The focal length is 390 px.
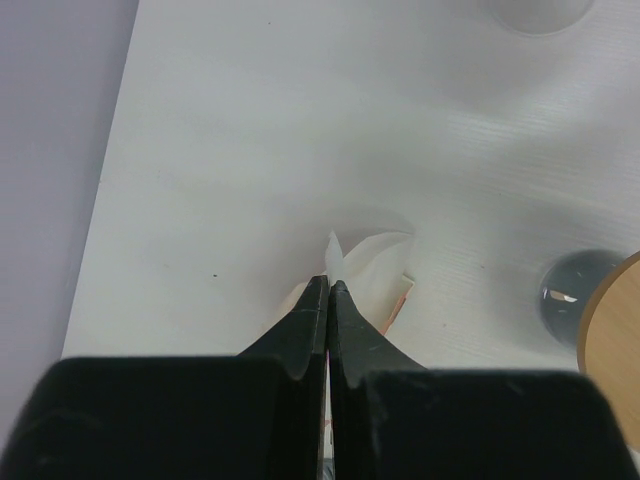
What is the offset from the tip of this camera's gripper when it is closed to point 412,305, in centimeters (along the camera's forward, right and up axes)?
(20.1, 7.7, -3.9)

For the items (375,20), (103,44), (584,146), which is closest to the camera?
(584,146)

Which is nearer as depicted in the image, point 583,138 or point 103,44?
point 583,138

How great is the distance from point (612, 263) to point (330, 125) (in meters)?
0.265

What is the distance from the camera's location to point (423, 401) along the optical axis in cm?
3.2

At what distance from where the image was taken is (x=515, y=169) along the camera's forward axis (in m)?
0.328

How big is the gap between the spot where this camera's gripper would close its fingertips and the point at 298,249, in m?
0.227

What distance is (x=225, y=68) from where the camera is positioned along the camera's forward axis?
0.388 meters

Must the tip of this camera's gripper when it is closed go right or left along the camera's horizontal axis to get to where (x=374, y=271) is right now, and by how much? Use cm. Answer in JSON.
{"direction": "right", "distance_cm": 4.2}

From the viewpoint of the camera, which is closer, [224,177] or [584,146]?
[584,146]

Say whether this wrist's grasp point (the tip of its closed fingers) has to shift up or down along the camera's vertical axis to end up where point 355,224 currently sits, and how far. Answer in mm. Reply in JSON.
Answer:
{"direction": "up", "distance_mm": 34}

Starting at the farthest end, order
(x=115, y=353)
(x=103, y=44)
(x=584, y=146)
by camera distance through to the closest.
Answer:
(x=115, y=353) → (x=103, y=44) → (x=584, y=146)

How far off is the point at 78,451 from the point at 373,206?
13.24 inches

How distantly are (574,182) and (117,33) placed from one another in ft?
1.504

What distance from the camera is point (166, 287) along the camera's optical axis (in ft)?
1.344

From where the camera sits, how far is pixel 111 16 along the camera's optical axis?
0.387m

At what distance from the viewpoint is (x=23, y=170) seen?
347mm

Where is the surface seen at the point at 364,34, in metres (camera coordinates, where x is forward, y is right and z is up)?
(0.355, 0.036, 0.189)

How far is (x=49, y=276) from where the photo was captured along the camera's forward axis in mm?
403

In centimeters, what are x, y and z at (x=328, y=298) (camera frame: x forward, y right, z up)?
(12.2, 0.1, -1.8)

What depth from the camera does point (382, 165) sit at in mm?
354

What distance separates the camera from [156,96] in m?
0.408

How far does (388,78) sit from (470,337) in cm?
24.1

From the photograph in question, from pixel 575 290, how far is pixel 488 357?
9.0 cm

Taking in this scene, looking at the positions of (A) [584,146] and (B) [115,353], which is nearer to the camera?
(A) [584,146]

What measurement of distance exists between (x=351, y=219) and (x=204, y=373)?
33.1cm

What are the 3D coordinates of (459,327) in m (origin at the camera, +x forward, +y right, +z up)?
(0.341, 0.118, -0.076)
